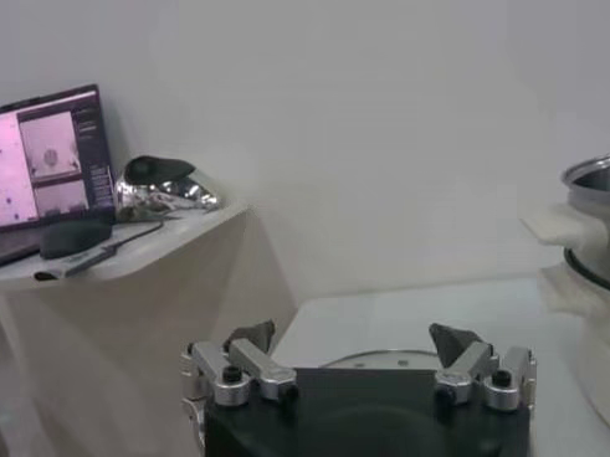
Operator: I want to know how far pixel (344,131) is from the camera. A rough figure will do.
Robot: ~70cm
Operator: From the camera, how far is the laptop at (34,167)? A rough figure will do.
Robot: ~84cm
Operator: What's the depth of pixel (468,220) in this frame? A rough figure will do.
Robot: ~68cm
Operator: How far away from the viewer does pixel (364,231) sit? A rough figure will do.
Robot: ~73cm
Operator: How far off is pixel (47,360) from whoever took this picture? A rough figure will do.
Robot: ~99cm
